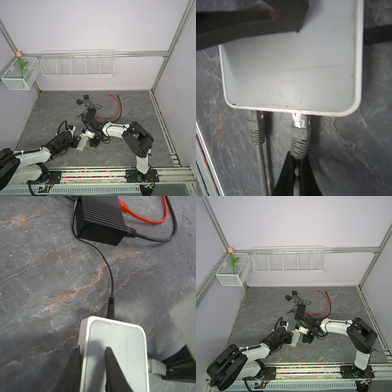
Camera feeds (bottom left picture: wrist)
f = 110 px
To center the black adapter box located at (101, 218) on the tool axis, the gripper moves 16 mm to the right and 104 mm up.
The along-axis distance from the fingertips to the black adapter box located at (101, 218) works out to 108 mm.
